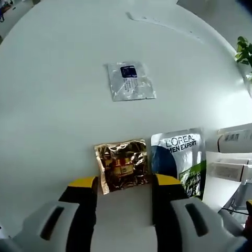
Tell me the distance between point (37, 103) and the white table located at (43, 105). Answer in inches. Measured in 3D, the distance from point (37, 103) to the white table located at (43, 105) is 0.5 in.
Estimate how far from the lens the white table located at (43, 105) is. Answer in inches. Relative to the camera, the white table located at (43, 105) sits at a depth of 4.7 in.
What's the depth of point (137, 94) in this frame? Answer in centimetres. The camera sees point (137, 94) at a depth of 14.8 cm.
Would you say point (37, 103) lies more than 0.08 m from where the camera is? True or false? true
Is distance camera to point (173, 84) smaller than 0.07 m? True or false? false
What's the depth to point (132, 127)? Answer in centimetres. From where the picture was taken, point (132, 127) is about 14.0 cm away.
